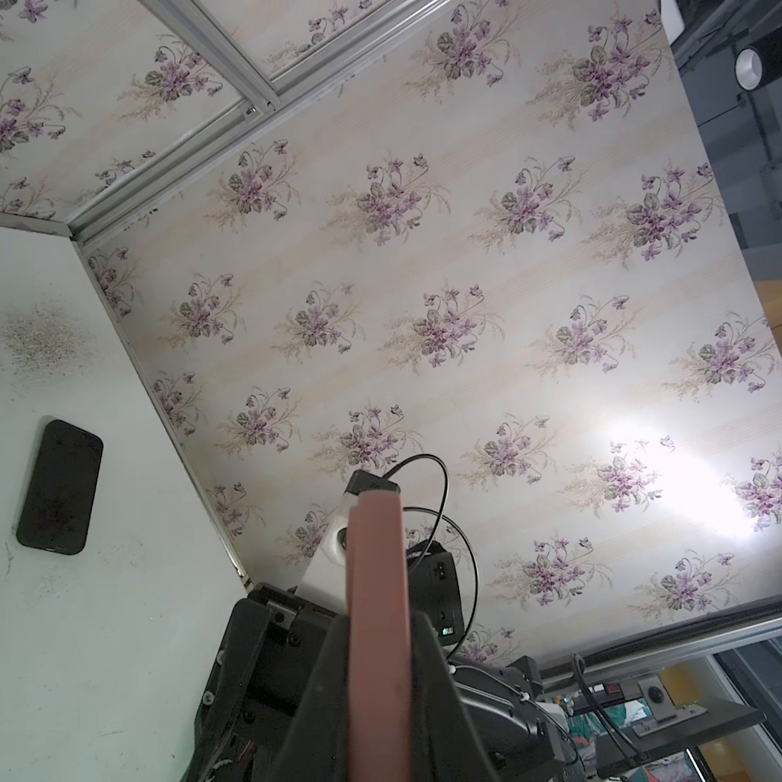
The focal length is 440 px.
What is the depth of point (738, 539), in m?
0.725
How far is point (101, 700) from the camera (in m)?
0.492
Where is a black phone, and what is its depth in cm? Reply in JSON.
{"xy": [53, 528], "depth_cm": 50.7}
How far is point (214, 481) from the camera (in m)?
0.859
